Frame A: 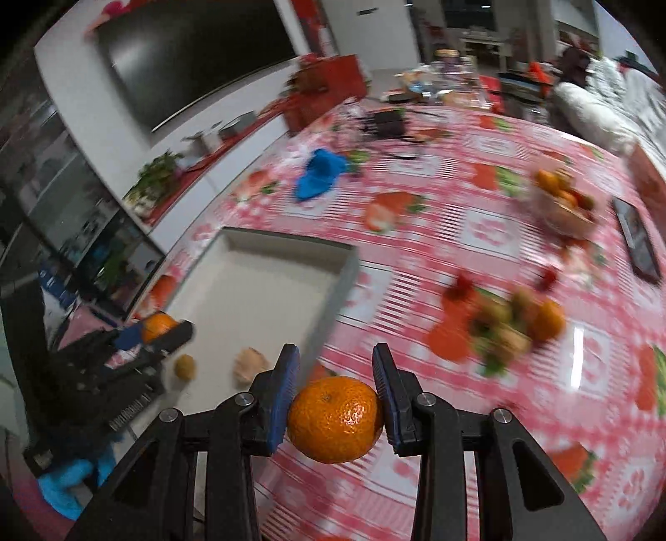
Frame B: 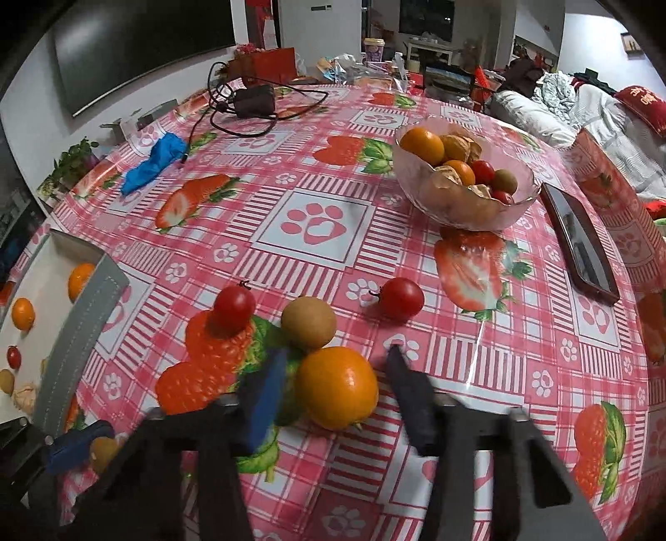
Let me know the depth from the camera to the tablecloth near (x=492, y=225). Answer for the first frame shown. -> Roughly 0.250 meters from the viewpoint.
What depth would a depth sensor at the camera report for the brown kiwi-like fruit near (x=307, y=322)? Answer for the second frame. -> The camera is 0.113 meters from the brown kiwi-like fruit near (x=307, y=322).
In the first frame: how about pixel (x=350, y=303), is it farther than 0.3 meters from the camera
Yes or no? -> no
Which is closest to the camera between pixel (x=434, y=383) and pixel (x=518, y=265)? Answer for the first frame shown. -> That's pixel (x=434, y=383).
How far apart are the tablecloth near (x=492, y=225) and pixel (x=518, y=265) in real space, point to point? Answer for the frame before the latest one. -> Straight line: 0.061 meters.
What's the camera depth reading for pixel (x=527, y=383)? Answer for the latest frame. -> Roughly 0.110 meters.
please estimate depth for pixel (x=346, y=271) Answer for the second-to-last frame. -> 0.223 meters, roughly.
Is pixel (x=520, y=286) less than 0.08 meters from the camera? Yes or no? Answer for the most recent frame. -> no
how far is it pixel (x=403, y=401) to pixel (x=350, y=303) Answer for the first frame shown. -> Around 0.165 meters, point to point.
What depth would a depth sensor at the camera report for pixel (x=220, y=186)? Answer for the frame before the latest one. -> The camera is 1.562 meters from pixel (x=220, y=186).
